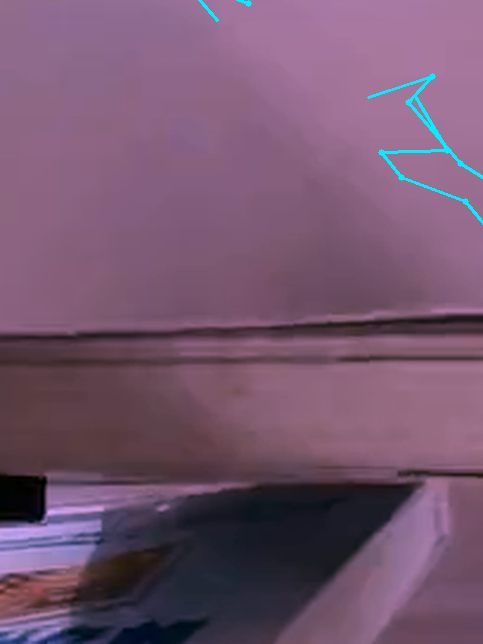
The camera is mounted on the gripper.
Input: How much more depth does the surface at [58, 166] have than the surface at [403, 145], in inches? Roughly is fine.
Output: 3 inches.
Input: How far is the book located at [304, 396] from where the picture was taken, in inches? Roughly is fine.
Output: 3 inches.
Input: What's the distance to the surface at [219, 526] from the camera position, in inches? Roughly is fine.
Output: 9 inches.
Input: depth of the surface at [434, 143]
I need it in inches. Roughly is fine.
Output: 14 inches.
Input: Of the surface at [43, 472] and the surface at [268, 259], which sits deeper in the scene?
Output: The surface at [268, 259].
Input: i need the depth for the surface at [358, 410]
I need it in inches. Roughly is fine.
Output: 3 inches.
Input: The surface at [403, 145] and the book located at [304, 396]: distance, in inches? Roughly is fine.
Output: 12 inches.
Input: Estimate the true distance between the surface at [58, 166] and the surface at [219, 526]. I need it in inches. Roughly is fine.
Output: 10 inches.
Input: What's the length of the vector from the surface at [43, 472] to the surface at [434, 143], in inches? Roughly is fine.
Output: 12 inches.
